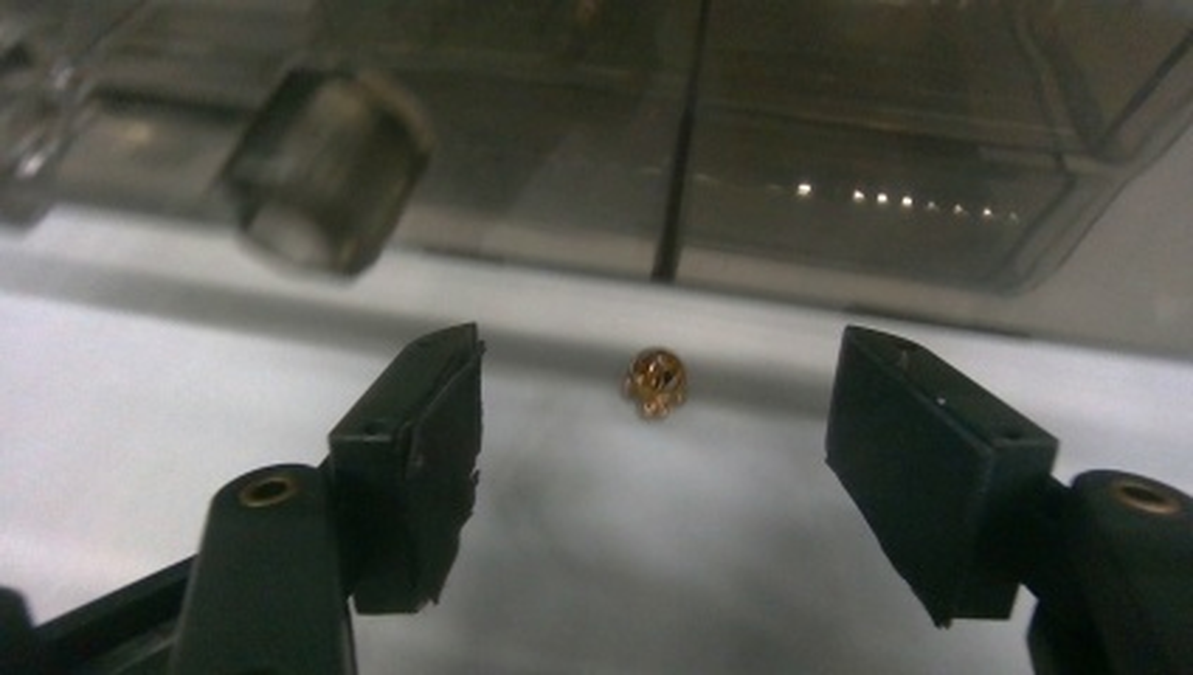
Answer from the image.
* **the small golden metal trinket at [654, 383] width estimate:** 1 centimetre.
